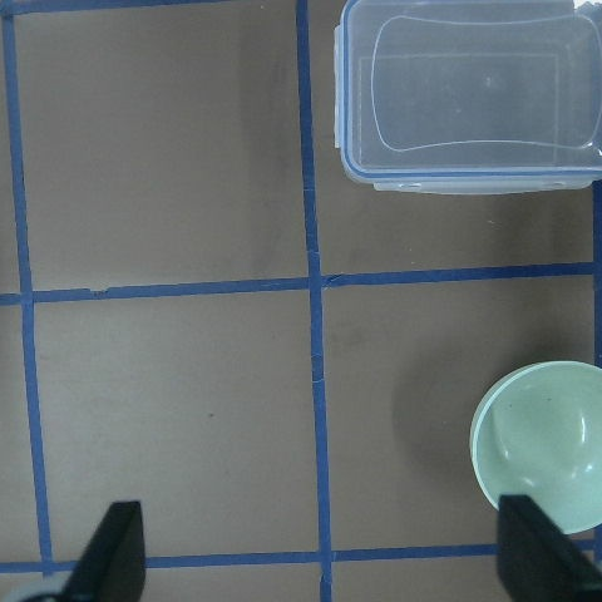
(1) hmm, the green bowl seen at 559,438... left of my hand or right? Answer in JSON.
Solution: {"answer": "right"}
